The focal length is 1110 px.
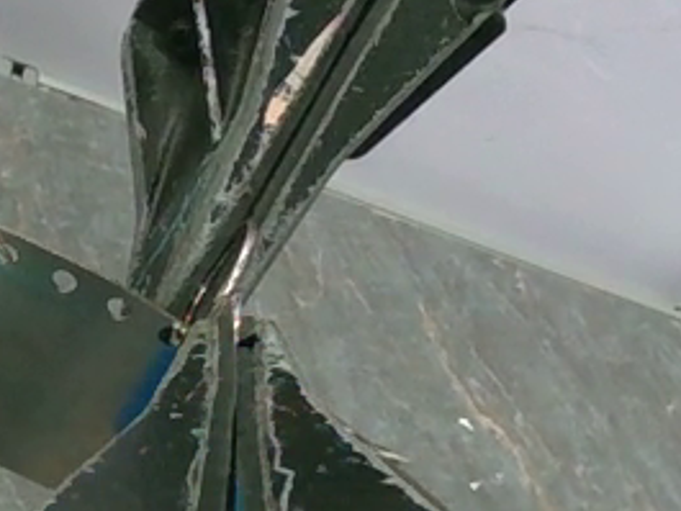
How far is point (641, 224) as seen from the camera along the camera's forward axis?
0.962m

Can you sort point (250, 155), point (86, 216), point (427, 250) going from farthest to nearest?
point (427, 250)
point (86, 216)
point (250, 155)

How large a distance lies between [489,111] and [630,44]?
114 millimetres

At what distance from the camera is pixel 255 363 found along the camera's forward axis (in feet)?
0.411

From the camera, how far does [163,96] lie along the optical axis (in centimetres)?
21.3

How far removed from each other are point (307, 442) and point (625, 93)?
812 mm

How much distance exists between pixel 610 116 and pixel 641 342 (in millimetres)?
176

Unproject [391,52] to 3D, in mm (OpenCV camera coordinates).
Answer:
(8, -34, 186)

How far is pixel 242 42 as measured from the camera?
0.205 m

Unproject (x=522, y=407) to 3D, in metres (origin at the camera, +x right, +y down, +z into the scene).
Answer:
(0.117, 0.098, 0.740)

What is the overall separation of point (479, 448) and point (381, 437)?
0.074 m

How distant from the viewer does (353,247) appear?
2.525 feet

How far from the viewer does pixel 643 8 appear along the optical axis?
81.8 cm

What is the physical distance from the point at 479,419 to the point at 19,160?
0.326 metres

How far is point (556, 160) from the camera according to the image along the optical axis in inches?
35.71

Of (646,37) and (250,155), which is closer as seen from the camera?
(250,155)

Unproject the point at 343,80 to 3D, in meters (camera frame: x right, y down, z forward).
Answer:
(0.000, -0.029, 0.183)

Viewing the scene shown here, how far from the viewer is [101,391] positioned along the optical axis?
178 millimetres

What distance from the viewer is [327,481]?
0.297 feet

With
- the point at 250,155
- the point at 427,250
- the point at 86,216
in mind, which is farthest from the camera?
the point at 427,250

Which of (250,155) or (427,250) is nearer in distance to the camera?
(250,155)
